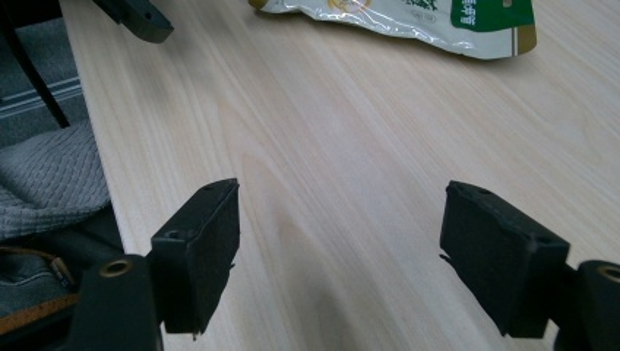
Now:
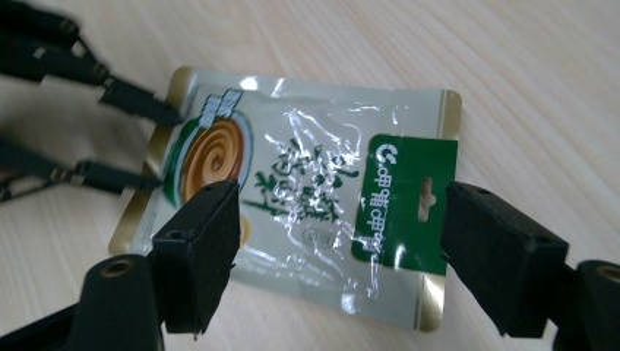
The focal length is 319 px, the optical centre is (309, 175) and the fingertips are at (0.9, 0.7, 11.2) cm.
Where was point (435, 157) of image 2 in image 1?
out of view
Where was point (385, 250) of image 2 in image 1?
[478, 24]
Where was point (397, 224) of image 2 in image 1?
[487, 8]
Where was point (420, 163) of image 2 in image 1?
out of view
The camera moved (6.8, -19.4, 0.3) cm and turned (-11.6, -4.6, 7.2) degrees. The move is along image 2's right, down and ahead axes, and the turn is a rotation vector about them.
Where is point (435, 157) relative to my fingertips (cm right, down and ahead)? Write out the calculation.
Match in image 1: out of view, so can't triangulate
Depth ≈ 17.6 cm
Right of the camera = (x - centre x) * depth / focal length = (435 - 309) * 17.6 / 319 = 7.0 cm
Down from the camera = (y - centre y) * depth / focal length = (157 - 175) * 17.6 / 319 = -1.0 cm
Offset = (right, down, depth) - fingertips = (7.0, -1.0, 17.6) - (0.9, 0.7, 11.2) = (6.1, -1.7, 6.4) cm
Between the fingers? no
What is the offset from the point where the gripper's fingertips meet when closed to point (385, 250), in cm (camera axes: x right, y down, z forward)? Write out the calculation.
Match in image 1: (478, 24)
Lens distortion: small
Corrected for the turn = (478, 24) rotated by (11.6, 4.6, -7.2) degrees = (511, -103)
Shift in y = -103 - 250 = -353 px
Pixels from centre = -103 - 175 = -278 px
Depth = (focal length * move down - pixels from centre * move ahead) / shift = (319 * (-19.4) - (-278) * 0.3) / (-353) = (-6188.6 - (-83.4)) / (-353) = -6105.2 / (-353) = 17.3 cm
Right of the camera = (x - centre x) * depth / focal length = (385 - 309) * 17.3 / 319 = 4.1 cm
Down from the camera = (y - centre y) * depth / focal length = (250 - 175) * 17.3 / 319 = 4.1 cm
Offset = (right, down, depth) - fingertips = (4.1, 4.1, 17.3) - (0.9, 0.7, 11.2) = (3.2, 3.4, 6.1) cm
Between the fingers? no
